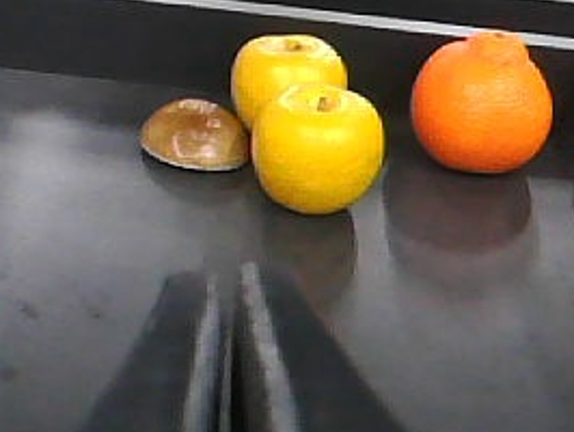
Depth reading at point 63,171?
1) 27.3 in 2) 55.5 in 3) 113.0 in
1) 27.3 in
Point 128,424 and point 538,156: how much farther off is the second one?
1) 6.3 in 2) 28.0 in 3) 3.0 in 4) 13.3 in
2) 28.0 in
Can you tell how far point 424,197 is from the camera?
1) 28.5 in 2) 40.4 in 3) 57.2 in
1) 28.5 in
Camera distance of point 229,249?
1) 25.3 in 2) 13.2 in
1) 25.3 in
What's the straight distance from point 63,171 over to point 128,424?
1) 24.6 in 2) 40.8 in
1) 24.6 in
Estimate the distance from the camera to point 559,279.
1) 2.7 in 2) 12.2 in 3) 5.7 in 4) 25.9 in
4) 25.9 in
How far does point 354,353 lie from the point of view of this shot?
1) 22.6 in 2) 32.2 in 3) 65.3 in 4) 45.9 in
1) 22.6 in
